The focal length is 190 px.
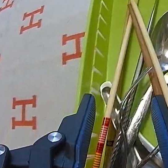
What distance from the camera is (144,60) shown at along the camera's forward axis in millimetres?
174

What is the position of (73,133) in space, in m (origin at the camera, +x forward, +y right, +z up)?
(0.091, -0.006, -0.024)

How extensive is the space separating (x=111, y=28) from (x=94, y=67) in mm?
65

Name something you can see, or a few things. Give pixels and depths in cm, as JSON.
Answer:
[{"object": "lime green tray", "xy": [97, 14], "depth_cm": 19.2}]

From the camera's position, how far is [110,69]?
20.2 centimetres

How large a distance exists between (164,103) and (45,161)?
0.07 metres

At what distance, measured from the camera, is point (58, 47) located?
0.820 feet

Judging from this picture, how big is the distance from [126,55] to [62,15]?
0.404ft

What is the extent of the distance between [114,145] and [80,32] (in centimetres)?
14.6

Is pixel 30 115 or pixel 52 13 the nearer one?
pixel 30 115

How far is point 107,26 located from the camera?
210 mm

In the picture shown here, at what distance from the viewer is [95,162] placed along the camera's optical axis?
153 mm

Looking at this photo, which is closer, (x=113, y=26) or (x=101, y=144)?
(x=101, y=144)

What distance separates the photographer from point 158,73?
0.16 metres

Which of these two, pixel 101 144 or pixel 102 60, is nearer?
pixel 101 144

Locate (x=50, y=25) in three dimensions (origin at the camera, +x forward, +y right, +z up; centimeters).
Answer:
(27.1, -5.2, 8.4)

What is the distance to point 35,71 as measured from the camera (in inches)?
10.09

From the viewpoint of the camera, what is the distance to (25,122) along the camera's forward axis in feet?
0.79
